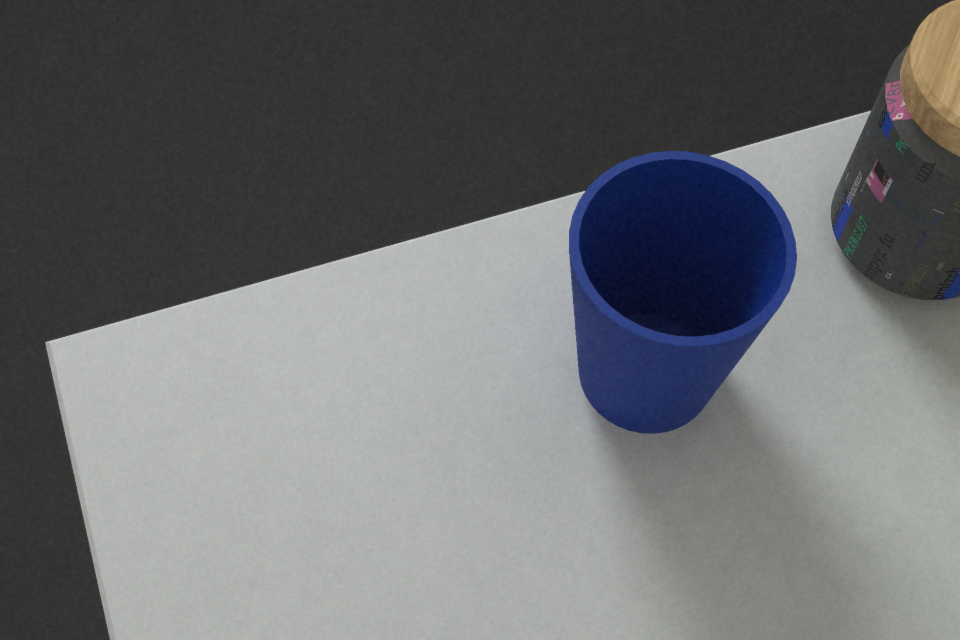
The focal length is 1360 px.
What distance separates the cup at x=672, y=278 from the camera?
About 0.454 m.
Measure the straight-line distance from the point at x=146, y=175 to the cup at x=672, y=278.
About 0.987 m.
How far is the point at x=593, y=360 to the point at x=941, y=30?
About 0.147 m.
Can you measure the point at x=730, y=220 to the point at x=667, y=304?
About 0.055 m.
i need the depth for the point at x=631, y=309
About 0.469 m.
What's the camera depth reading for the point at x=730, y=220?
About 0.419 m.
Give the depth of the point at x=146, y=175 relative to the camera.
About 1.349 m.
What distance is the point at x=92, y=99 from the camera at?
About 1.392 m.
